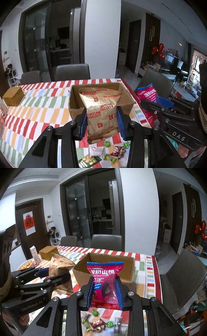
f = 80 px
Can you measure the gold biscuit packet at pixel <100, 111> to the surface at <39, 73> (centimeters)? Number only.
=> 88.0
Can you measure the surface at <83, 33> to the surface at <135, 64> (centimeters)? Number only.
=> 223.2
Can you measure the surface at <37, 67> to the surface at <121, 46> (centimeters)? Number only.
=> 355.9
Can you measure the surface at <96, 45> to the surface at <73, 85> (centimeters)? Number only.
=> 110.8
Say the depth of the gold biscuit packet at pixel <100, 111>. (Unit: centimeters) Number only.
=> 9.3
